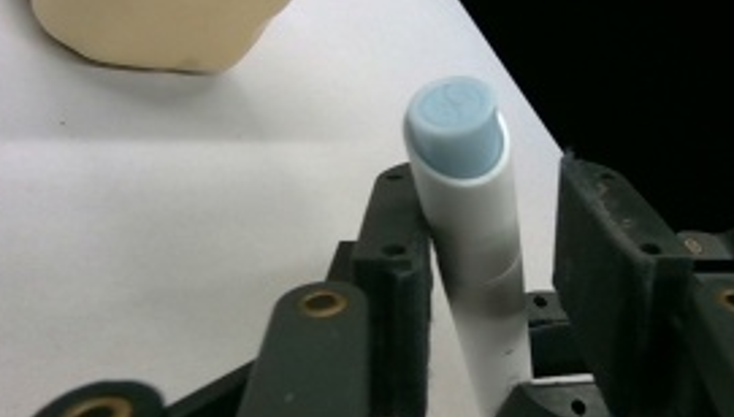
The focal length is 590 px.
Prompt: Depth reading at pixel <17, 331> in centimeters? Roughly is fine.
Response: 16

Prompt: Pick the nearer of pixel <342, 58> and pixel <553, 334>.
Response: pixel <553, 334>

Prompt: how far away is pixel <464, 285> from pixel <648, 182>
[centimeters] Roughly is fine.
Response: 112

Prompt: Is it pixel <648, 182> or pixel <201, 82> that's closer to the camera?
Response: pixel <201, 82>

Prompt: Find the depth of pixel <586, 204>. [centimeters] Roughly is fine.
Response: 8

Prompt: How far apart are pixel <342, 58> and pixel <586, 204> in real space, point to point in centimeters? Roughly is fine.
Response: 29

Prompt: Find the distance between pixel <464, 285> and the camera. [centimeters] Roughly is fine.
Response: 10

